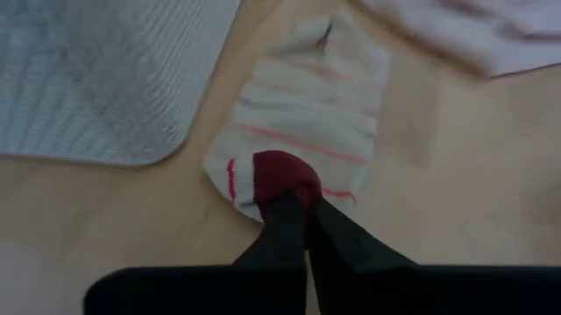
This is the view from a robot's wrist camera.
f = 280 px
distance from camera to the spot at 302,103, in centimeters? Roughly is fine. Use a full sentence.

The spot at 302,103 has a depth from the camera of 15 centimeters.

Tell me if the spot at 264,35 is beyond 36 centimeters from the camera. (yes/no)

no

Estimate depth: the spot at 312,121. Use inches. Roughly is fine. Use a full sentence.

From the viewpoint of this photo, the spot at 312,121 is 6 inches away.

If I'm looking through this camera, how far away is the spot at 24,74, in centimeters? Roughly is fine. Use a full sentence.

Seen from the camera, the spot at 24,74 lies at a depth of 8 centimeters.

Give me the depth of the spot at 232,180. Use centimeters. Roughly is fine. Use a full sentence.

Along the camera's viewing axis, the spot at 232,180 is 12 centimeters out.

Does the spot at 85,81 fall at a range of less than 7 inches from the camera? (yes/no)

yes

